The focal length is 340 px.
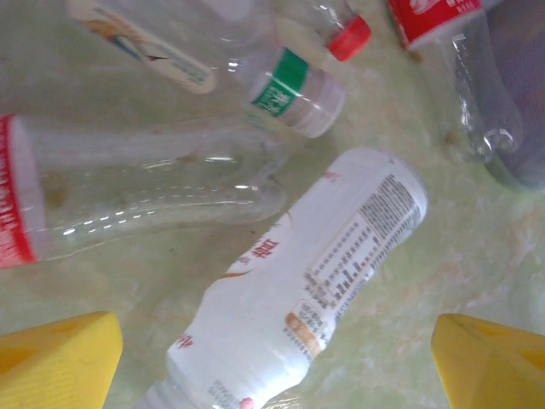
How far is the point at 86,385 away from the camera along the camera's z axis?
0.083m

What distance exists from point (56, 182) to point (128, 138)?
0.035 metres

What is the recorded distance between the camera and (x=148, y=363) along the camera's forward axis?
0.185 meters

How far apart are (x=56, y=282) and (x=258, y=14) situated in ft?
0.582

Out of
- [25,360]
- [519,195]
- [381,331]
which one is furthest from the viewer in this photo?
[519,195]

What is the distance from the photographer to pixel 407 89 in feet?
0.995

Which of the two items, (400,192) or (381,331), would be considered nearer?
(400,192)

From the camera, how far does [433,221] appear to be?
30.4cm

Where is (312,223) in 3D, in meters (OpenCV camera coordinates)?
(0.022, 0.011, 0.184)

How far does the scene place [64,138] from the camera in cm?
13.0

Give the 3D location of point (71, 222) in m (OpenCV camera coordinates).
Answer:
(-0.080, 0.007, 0.133)

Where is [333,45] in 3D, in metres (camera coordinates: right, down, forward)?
(0.043, -0.111, 0.233)

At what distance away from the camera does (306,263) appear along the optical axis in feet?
0.551

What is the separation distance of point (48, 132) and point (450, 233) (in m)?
0.318

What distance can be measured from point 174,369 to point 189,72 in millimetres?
148

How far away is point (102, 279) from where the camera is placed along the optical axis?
179 mm

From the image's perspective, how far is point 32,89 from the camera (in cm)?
17.2

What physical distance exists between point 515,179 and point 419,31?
19.4cm

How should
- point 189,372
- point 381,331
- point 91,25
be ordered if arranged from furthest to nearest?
1. point 381,331
2. point 91,25
3. point 189,372

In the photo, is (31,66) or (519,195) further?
(519,195)

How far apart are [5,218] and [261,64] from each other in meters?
0.137

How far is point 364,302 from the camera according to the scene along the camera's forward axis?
0.849ft

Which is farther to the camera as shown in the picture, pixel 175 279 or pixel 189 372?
pixel 175 279
